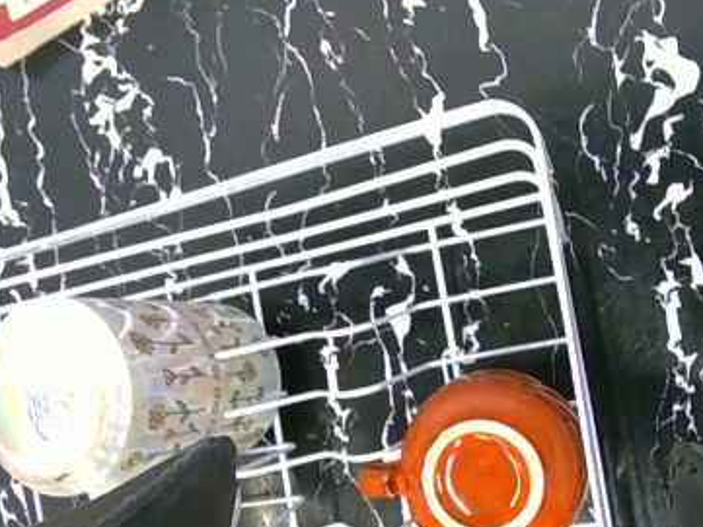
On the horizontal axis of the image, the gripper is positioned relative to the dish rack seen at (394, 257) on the right.
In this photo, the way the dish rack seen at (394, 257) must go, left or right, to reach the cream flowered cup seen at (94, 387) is left.
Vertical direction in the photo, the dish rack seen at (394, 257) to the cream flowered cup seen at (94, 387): down.
